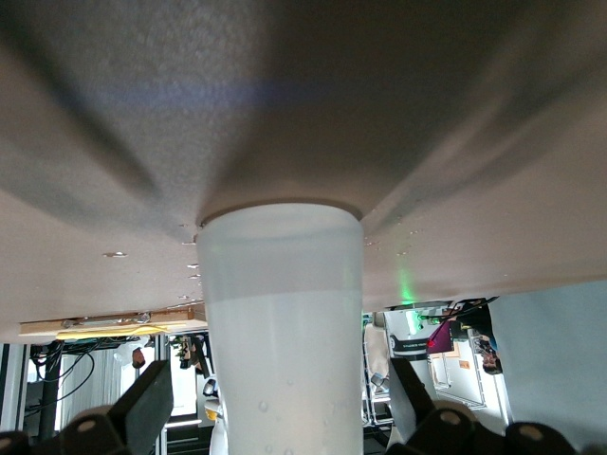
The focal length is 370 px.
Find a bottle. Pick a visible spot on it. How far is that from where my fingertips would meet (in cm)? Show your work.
Where the fingertips would meet: at (281, 362), depth ≈ 16.4 cm
Bottle: at (280, 304), depth ≈ 12.9 cm
Ahead = object depth - fingertip depth = 12.9 - 16.4 = -3.5 cm
Right of the fingertips ≈ 0.2 cm
Down from the fingertips ≈ -3.3 cm
Distance = sqrt(ahead^2 + right^2 + down^2) = sqrt((-3.5)^2 + 0.2^2 + (-3.3)^2) = 4.8 cm
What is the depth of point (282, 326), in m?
0.13
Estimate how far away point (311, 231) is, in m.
0.13
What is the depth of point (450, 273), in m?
0.42
